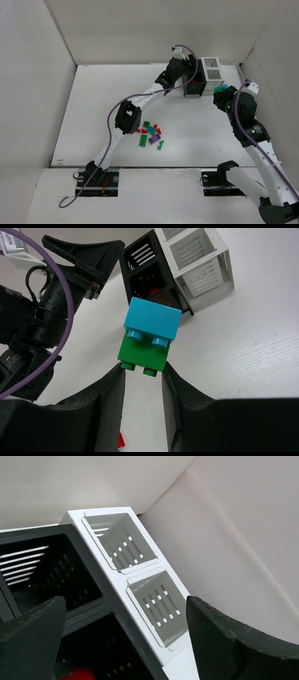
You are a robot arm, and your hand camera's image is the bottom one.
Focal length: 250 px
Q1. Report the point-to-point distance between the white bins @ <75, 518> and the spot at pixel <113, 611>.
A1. 4.3 inches

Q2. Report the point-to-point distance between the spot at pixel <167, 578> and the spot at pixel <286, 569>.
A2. 10.7 inches

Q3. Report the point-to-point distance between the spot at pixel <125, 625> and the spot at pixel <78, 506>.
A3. 11.6 inches

